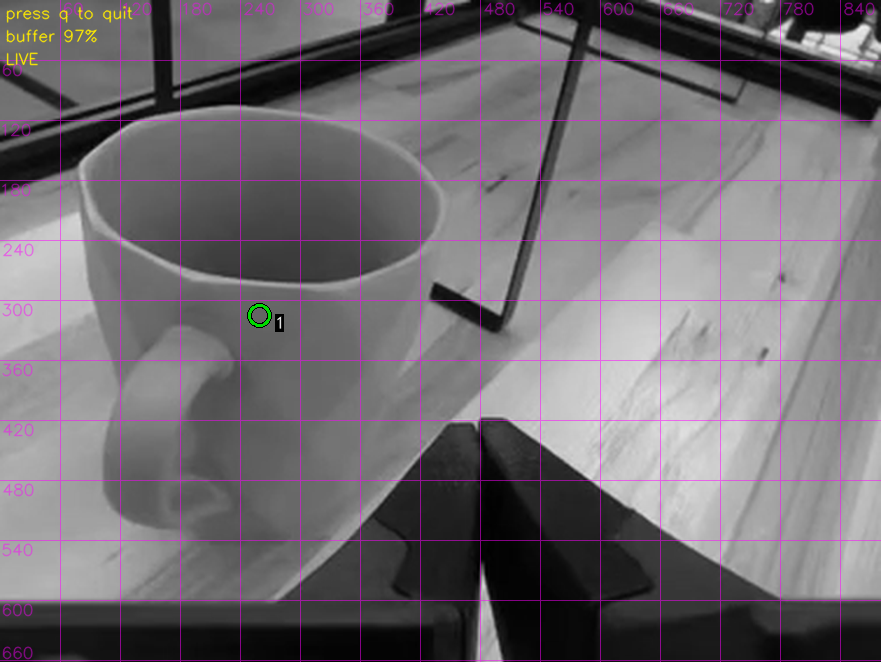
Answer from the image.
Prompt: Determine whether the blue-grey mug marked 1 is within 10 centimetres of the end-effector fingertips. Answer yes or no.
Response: yes

